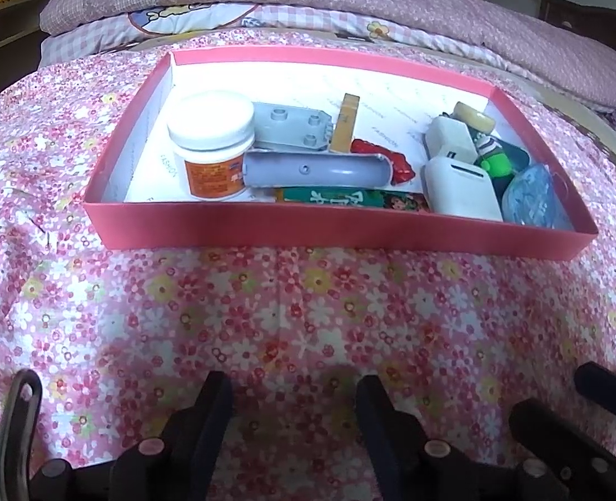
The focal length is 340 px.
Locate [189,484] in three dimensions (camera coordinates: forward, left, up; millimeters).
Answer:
(60, 26, -52)

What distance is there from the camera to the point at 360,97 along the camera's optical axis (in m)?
0.249

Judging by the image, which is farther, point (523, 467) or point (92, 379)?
point (92, 379)

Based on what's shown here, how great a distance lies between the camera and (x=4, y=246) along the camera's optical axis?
0.119 m

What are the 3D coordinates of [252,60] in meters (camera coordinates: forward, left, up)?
(0.235, 0.041, 0.150)

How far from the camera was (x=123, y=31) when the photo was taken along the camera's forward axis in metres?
0.541

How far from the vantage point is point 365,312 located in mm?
139

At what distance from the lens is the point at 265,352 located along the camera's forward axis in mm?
125

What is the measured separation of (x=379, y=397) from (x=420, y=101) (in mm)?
252

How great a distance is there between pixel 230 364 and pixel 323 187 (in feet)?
0.306

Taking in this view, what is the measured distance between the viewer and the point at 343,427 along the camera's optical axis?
0.363 feet

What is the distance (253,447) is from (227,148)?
0.123 meters

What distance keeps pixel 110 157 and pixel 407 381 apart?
0.171 metres

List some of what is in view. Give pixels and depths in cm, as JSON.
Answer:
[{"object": "pink tray", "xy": [338, 232], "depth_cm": 14.6}, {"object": "blue tape dispenser", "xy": [536, 195], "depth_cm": 18.0}, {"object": "white-lidded jar", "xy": [210, 148], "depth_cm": 14.2}, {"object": "white case", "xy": [457, 185], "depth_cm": 16.8}, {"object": "grey tube", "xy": [316, 171], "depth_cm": 16.6}]

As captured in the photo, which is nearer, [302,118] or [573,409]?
[573,409]

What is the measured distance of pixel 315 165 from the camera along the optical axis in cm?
16.6

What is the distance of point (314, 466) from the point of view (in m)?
0.101

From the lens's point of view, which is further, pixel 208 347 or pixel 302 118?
pixel 302 118
